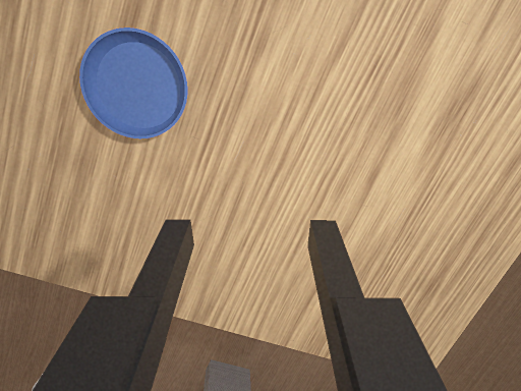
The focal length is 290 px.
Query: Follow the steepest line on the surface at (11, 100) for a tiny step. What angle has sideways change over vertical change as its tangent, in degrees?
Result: 90
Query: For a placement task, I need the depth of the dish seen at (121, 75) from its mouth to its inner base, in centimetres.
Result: 1
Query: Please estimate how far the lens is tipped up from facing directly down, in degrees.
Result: 18
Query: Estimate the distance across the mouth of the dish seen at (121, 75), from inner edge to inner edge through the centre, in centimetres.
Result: 8
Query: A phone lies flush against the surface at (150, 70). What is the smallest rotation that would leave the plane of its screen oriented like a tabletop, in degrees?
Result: 0
